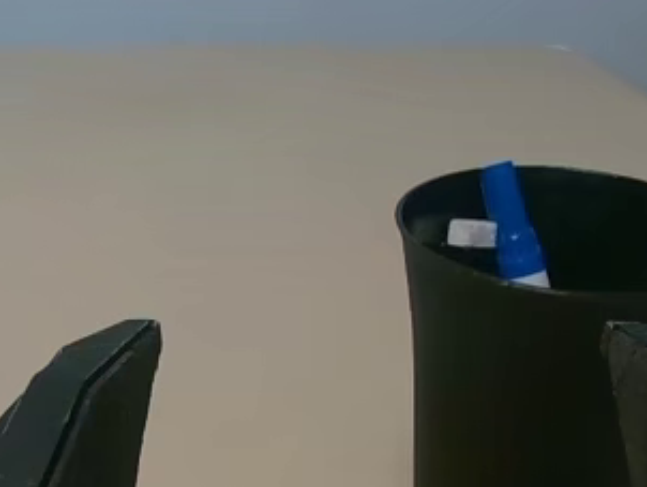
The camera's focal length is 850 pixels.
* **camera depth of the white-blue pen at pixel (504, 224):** 9.5 inches
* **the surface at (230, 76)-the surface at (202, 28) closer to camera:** the surface at (230, 76)
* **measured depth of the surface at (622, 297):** 6.9 inches
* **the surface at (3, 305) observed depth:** 16.0 inches
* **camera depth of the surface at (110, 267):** 17.8 inches
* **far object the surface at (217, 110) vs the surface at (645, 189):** the surface at (217, 110)
